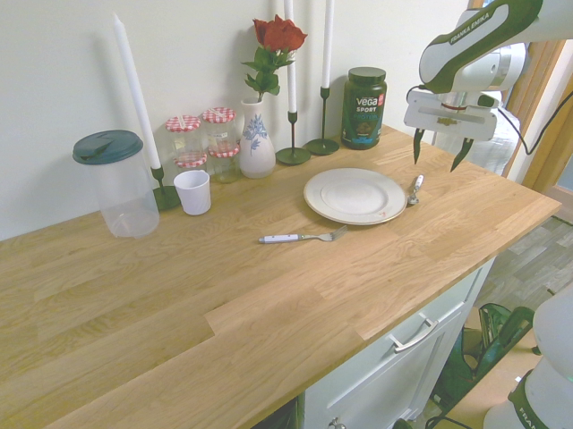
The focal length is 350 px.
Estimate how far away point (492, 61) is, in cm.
59.2
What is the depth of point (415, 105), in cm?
79.6
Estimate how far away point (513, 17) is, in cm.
45.1
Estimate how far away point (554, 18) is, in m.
0.42
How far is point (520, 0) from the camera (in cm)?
44.0
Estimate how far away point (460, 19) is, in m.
0.67
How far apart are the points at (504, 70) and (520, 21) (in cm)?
17.0
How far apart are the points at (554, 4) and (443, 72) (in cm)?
18.2
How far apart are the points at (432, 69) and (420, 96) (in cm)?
18.1
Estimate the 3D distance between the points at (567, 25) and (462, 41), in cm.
14.0
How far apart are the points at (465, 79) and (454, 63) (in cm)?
5.9
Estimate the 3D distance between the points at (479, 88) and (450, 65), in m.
0.10
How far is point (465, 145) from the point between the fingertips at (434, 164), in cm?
8.9
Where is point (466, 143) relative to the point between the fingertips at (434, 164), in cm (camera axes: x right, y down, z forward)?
4.2, -3.8, -7.5
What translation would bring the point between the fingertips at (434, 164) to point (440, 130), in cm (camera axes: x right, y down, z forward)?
-1.6, -6.8, -7.2
